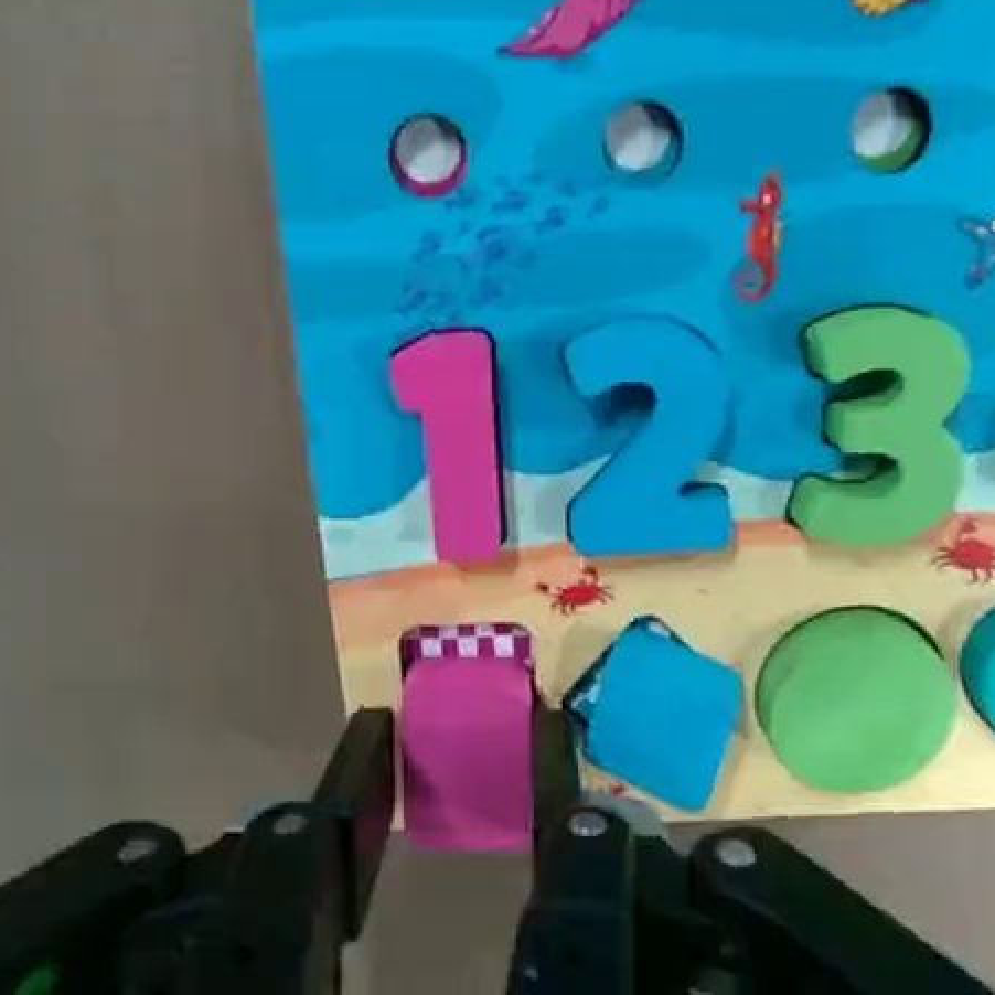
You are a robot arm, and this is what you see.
To grasp the blue square, what opening width is needed?
1. 27 mm
2. 53 mm
1
What's the depth of the blue square in this frame?
1. 98 mm
2. 155 mm
2
